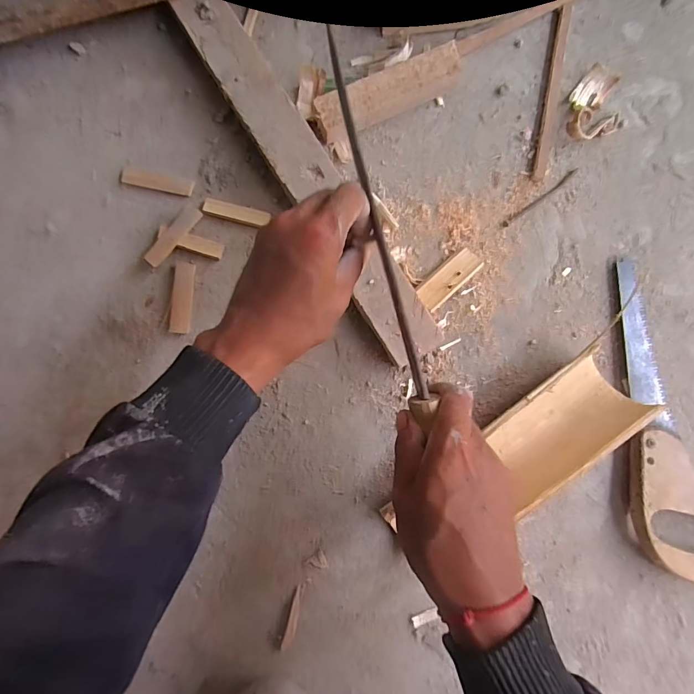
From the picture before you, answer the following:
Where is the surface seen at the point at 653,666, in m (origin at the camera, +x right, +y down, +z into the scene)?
(0.294, 0.306, 0.400)

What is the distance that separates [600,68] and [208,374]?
0.51 meters

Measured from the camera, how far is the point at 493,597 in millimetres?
242

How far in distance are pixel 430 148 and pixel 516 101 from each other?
4.37 inches

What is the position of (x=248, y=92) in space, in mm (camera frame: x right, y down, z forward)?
(-100, -259, 425)

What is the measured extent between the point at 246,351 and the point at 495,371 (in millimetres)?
278

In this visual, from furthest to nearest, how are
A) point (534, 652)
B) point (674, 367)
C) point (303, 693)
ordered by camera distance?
point (674, 367)
point (303, 693)
point (534, 652)

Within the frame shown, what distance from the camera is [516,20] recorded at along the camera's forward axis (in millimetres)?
463

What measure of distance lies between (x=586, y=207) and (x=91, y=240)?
53.1 cm

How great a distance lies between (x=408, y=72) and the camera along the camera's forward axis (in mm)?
428

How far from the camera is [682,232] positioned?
444 millimetres

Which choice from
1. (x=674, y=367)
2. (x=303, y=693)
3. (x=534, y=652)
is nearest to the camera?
(x=534, y=652)

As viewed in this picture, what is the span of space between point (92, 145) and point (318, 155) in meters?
0.25

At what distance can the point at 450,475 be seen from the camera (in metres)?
0.26

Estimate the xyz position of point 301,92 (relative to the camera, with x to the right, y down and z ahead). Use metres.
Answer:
(-0.050, -0.276, 0.453)

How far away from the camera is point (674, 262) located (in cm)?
44.3

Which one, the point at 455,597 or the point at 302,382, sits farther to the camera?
the point at 302,382

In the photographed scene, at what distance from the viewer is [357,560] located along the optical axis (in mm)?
415

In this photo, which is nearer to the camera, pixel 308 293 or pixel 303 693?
pixel 308 293

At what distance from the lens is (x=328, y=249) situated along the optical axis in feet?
0.88

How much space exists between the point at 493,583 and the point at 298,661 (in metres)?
0.26

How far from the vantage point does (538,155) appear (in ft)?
1.48

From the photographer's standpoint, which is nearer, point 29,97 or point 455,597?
point 455,597
